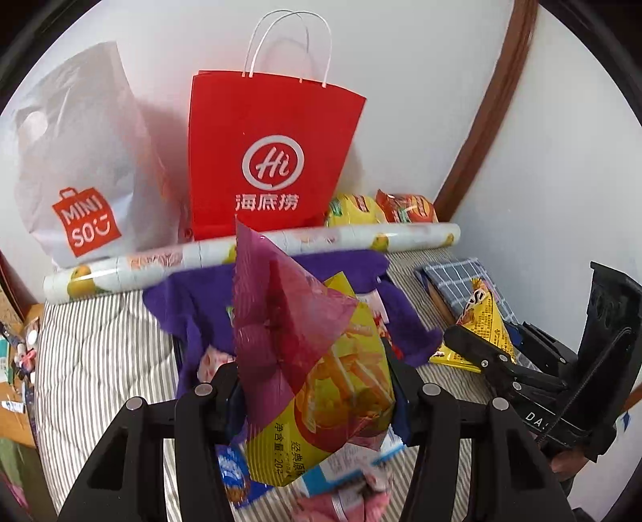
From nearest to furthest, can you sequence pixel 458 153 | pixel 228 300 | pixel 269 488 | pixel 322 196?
pixel 269 488 → pixel 228 300 → pixel 322 196 → pixel 458 153

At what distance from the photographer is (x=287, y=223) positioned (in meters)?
0.392

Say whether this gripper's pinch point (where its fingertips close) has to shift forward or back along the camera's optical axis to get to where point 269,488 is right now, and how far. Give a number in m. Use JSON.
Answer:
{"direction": "forward", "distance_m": 0.048}

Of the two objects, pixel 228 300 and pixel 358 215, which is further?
pixel 358 215

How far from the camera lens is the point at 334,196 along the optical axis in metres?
0.476

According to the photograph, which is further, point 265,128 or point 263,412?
point 265,128

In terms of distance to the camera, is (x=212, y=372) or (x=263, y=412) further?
(x=212, y=372)

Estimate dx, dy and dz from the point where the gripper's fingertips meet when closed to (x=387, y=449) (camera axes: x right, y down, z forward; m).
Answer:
(0.069, 0.131, 0.062)

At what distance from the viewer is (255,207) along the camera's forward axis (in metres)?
0.347

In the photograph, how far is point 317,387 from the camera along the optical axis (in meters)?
0.073

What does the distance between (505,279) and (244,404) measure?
74.3 centimetres

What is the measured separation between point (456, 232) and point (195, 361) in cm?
61.7

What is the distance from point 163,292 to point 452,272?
1.699 feet

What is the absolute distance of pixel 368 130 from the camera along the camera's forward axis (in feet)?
1.447

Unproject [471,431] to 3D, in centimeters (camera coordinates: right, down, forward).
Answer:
(5.1, 5.0, 5.8)

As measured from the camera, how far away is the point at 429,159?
0.560 m

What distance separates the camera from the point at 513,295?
0.537 meters

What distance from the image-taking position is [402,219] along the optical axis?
547mm

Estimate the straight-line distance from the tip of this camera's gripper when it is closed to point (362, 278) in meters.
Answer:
0.278

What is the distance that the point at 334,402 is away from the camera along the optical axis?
72mm

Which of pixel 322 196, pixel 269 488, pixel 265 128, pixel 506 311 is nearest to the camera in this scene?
pixel 269 488

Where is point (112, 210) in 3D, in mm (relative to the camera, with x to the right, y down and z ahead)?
(-248, -84, 215)

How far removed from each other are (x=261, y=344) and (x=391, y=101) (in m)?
0.535

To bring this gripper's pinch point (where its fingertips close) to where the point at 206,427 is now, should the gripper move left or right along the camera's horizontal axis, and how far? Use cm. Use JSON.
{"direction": "left", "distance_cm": 3.4}

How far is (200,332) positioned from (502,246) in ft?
2.433

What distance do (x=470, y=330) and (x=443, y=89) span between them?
572mm

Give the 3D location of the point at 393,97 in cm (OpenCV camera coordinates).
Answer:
(15.8, -37.5, 39.1)
